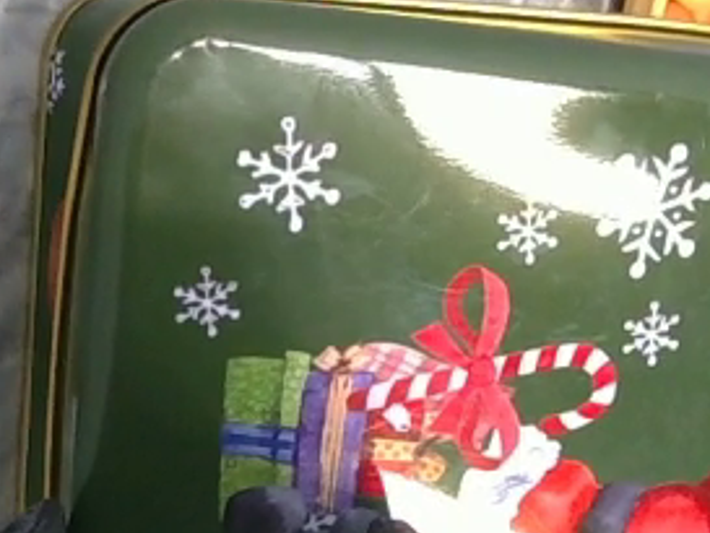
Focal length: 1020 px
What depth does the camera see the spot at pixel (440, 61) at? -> 137 mm or so.
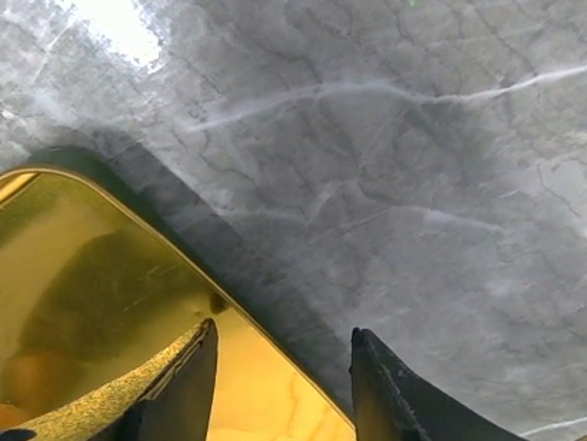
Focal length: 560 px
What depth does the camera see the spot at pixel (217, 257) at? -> 146 mm or so.
